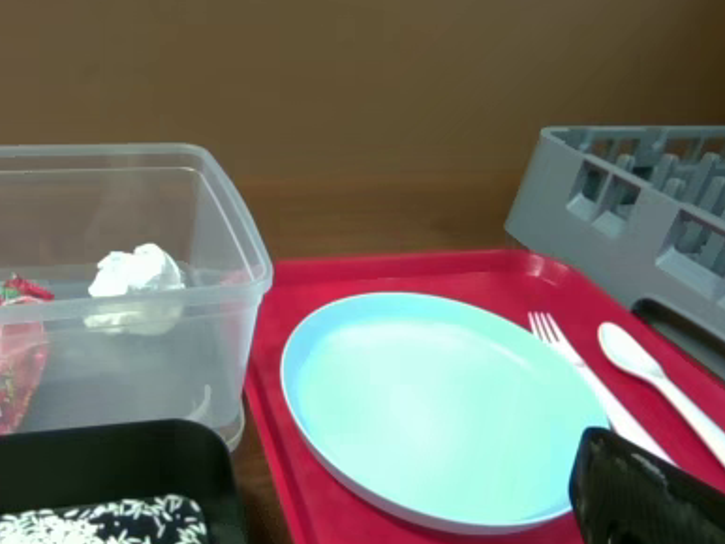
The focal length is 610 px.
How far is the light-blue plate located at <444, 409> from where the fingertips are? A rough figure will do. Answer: 28 cm.
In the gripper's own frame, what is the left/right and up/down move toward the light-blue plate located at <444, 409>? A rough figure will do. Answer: Right by 10 cm, then down by 17 cm.
